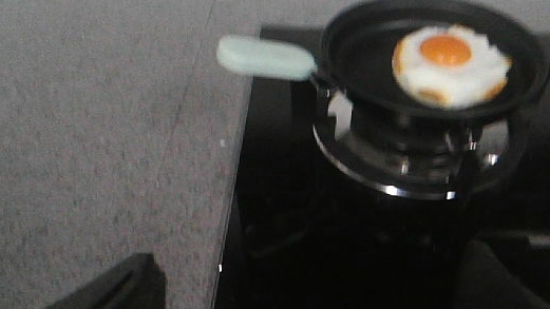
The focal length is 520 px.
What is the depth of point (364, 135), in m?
0.411
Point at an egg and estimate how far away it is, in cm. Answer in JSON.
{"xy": [448, 66], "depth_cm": 38.7}
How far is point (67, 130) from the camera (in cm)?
43.6
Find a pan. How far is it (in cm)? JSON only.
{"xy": [361, 37], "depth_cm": 42.3}
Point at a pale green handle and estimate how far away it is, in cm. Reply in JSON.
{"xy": [242, 54], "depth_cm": 32.3}
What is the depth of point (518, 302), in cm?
9.2
